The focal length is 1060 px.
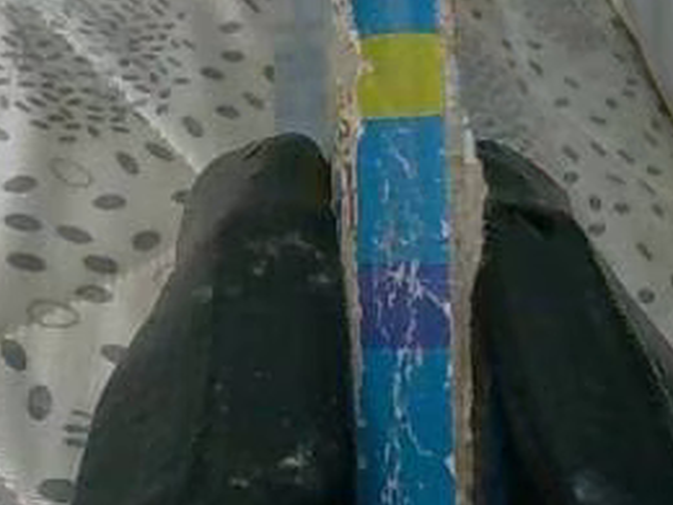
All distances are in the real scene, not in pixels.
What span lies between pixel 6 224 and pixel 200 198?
183 millimetres

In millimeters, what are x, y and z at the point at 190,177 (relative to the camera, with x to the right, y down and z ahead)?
(-41, -21, 293)

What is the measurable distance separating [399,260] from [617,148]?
378mm

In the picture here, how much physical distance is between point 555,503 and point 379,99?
26 mm

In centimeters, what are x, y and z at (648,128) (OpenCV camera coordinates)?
(13.2, -5.3, 44.9)

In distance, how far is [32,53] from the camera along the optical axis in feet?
0.973

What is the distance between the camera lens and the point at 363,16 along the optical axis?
70 mm

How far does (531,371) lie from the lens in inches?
2.48

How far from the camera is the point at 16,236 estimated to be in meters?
0.253

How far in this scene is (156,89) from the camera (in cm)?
31.1

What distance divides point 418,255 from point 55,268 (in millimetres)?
201

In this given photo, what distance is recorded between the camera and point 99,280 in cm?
25.7

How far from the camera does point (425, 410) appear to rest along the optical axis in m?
0.064

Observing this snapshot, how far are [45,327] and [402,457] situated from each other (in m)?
0.191

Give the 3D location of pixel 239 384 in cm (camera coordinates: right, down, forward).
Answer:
(-0.6, 0.7, 6.2)

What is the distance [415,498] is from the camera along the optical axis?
0.064m

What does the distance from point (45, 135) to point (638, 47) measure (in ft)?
1.045

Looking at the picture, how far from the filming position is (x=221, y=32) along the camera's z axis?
1.129ft
